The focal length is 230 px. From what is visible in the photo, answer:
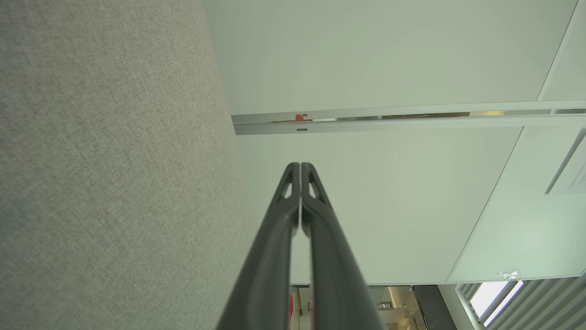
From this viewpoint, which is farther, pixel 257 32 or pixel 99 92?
pixel 257 32

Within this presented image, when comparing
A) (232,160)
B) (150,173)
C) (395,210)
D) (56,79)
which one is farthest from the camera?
(395,210)

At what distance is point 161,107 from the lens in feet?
0.70

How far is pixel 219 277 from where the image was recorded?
0.33 metres

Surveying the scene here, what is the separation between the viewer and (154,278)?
0.647ft

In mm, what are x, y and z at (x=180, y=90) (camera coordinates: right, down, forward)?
(-127, -75, 249)

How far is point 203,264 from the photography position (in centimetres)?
28.3

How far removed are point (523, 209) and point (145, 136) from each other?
1221mm

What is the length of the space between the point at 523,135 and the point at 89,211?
101.2 cm

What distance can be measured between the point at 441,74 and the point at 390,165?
0.989 feet

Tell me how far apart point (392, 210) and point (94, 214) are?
0.88 meters

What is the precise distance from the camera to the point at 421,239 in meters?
0.93

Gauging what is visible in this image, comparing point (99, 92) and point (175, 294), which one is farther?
point (175, 294)

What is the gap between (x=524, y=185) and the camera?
773 mm

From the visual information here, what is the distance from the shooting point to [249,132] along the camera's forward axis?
716mm

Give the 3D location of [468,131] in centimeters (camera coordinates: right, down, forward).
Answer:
(53.6, -7.5, 67.2)

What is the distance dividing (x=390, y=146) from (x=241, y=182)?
491 mm

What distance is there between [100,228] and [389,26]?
0.65m

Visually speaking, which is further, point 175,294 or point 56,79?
point 175,294

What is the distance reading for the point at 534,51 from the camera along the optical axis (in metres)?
0.55

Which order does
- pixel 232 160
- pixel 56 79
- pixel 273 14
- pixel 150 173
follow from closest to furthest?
1. pixel 56 79
2. pixel 150 173
3. pixel 232 160
4. pixel 273 14

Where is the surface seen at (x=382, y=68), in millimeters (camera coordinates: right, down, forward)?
(235, -233, 587)

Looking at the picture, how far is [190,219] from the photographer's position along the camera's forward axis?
258mm
